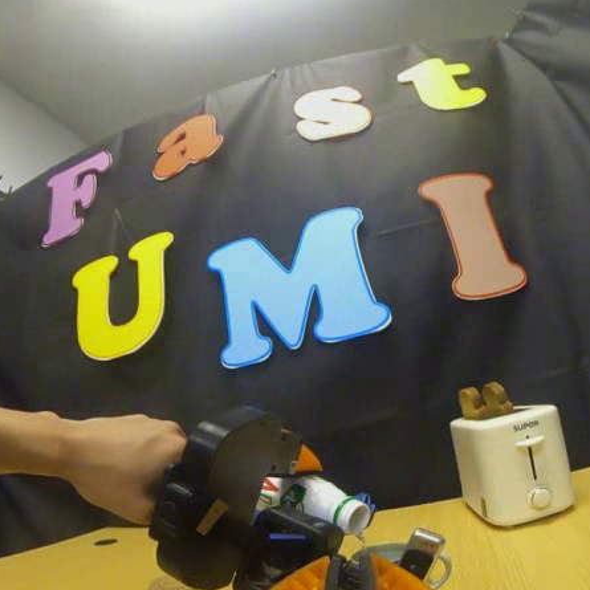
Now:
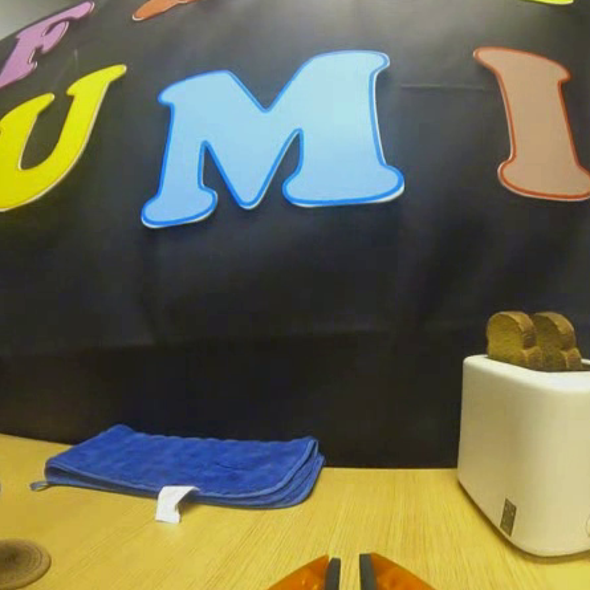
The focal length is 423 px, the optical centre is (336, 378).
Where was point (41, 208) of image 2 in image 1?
[138, 356]
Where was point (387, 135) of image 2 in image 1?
[373, 278]
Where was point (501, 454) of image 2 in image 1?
[474, 474]
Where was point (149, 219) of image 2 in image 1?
[227, 362]
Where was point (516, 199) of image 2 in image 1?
[469, 302]
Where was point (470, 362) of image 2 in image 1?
[452, 424]
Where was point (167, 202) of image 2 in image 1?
[237, 348]
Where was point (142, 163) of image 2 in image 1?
[209, 318]
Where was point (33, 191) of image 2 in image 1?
[131, 344]
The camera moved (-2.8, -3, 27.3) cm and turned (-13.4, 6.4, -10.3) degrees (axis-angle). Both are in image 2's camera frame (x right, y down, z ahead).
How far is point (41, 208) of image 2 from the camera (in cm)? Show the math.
Match in image 1: (138, 356)
Lens distortion: too large to triangulate
Estimated depth ≈ 50.8 cm
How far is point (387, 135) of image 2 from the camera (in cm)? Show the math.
Match in image 1: (373, 278)
Lens distortion: too large to triangulate
Estimated depth ≈ 47.5 cm
